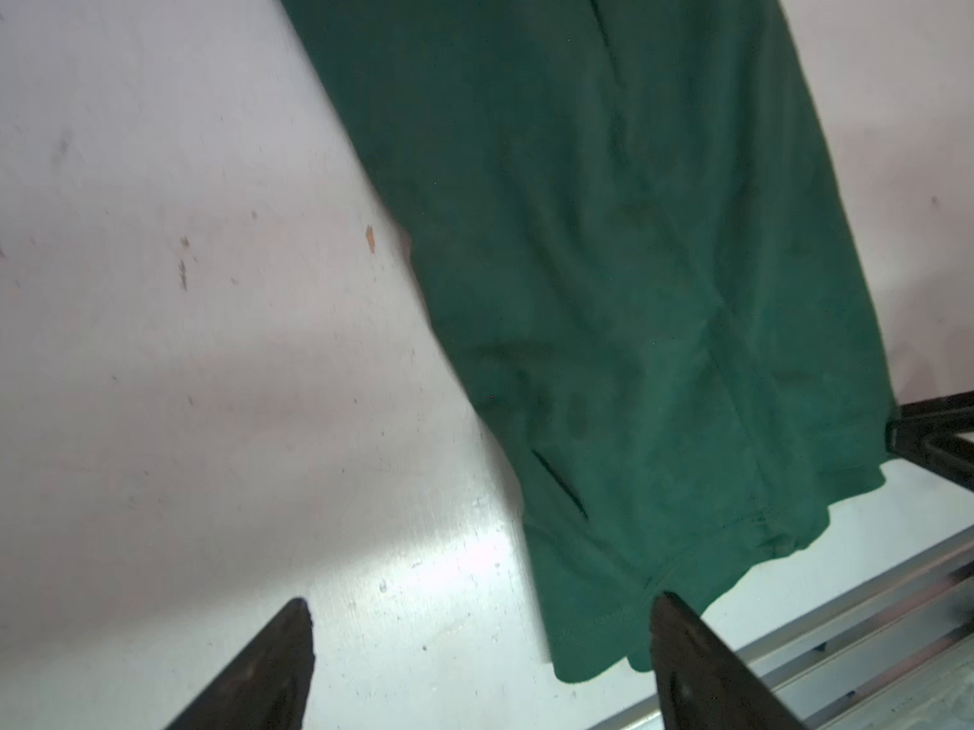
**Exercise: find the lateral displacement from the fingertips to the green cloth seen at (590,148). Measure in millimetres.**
right by 53

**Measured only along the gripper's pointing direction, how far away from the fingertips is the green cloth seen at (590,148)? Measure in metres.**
0.152

